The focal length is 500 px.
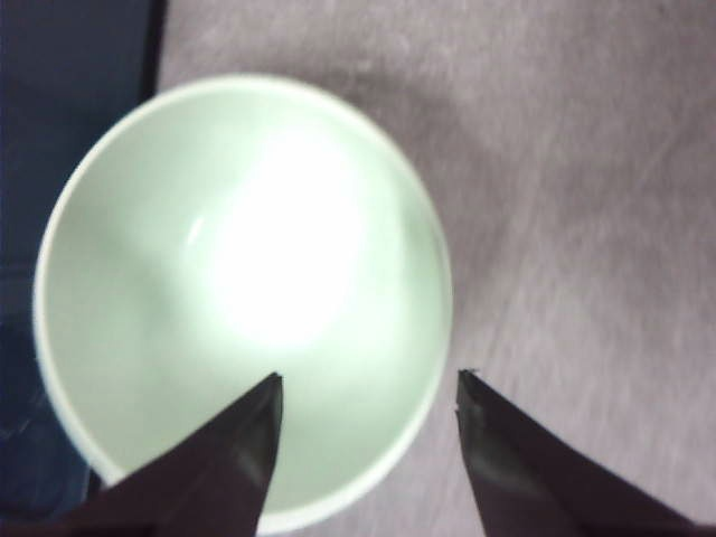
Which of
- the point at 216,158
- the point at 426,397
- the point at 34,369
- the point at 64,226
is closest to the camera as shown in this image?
the point at 426,397

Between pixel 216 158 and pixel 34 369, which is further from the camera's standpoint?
pixel 34 369

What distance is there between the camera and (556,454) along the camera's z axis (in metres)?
0.09

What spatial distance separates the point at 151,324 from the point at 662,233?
20.0 centimetres

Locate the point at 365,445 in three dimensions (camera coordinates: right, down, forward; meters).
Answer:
(-0.001, 0.056, 0.160)

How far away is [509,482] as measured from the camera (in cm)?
8.9

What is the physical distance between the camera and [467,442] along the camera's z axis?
0.368ft

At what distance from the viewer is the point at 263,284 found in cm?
21.2

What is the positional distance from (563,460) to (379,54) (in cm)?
17.1

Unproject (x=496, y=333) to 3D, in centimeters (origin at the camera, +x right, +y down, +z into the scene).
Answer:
(5.0, 2.6, 19.6)

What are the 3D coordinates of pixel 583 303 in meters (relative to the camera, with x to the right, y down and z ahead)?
(0.081, 0.014, 0.190)

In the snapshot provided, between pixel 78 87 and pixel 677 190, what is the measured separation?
0.814ft

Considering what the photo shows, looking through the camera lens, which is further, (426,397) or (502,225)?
(502,225)

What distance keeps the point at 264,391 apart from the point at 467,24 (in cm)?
16.2

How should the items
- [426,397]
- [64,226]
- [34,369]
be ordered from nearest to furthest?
1. [426,397]
2. [64,226]
3. [34,369]

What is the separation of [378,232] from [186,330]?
9.4cm

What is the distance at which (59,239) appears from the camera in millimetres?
169

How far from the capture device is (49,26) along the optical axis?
227 mm

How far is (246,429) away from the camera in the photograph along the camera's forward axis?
0.10 metres

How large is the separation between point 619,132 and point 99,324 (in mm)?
203

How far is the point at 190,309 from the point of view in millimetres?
218

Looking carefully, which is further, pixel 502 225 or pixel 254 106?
pixel 502 225

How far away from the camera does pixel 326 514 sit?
0.489 ft
